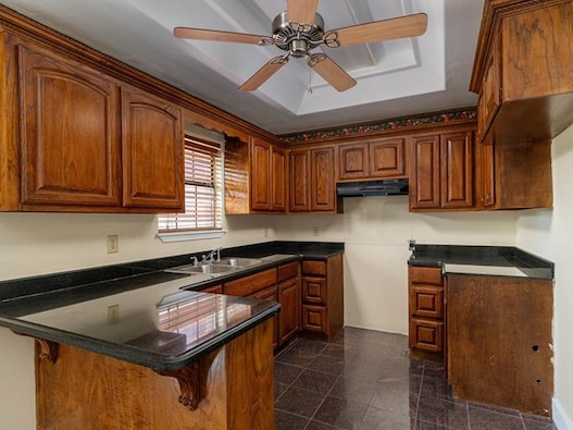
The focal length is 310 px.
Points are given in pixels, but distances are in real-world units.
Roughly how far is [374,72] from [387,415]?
264 cm

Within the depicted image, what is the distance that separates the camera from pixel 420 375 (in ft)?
8.58

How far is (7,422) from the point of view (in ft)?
5.29

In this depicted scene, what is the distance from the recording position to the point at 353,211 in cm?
378

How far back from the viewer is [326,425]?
78.6 inches

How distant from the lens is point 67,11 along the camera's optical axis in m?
1.55

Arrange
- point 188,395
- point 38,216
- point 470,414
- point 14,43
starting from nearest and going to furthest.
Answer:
point 188,395
point 14,43
point 38,216
point 470,414

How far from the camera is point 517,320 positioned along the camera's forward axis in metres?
2.12

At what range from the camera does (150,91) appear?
2127mm

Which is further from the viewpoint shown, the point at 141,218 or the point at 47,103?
the point at 141,218

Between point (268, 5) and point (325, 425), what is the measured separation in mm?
2676

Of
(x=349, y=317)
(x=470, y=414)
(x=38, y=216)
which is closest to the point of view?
(x=38, y=216)

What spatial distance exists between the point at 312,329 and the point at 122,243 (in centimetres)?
211

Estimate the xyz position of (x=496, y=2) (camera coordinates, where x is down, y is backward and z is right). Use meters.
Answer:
(-0.96, -1.41, 0.95)

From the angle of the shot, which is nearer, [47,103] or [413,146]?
[47,103]

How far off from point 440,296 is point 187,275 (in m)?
2.22

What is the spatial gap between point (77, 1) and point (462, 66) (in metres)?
2.31

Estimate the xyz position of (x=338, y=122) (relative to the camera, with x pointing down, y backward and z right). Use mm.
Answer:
(-1018, -3430, 576)

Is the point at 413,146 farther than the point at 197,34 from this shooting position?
Yes

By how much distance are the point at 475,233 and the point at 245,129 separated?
2605 millimetres

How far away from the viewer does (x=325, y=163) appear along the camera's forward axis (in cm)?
364

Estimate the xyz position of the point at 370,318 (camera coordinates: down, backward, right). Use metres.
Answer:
(1.22, -3.68, 0.99)

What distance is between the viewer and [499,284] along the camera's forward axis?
85.0 inches
